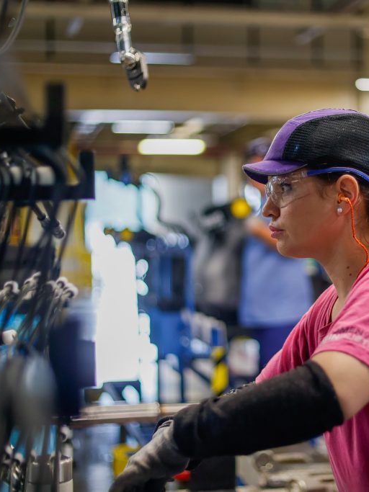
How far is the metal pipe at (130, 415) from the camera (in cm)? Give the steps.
Edge pixels: (74, 417), (179, 410)
Real size ~ 28.9 cm
Size in the image = sqrt((179 - 74)**2 + (417 - 410)**2) = 105 px
Focal length ~ 720 px
Distance from the camera = focal length * real size / size in the image = 720 * 28.9 / 105 = 198.2 cm
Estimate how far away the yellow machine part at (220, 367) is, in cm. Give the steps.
Edge pixels: (219, 346), (219, 394)
Real size ~ 36.5 cm
Size in the image = 394 - 346 = 48 px
Distance from the camera = focal length * real size / size in the image = 720 * 36.5 / 48 = 547.5 cm
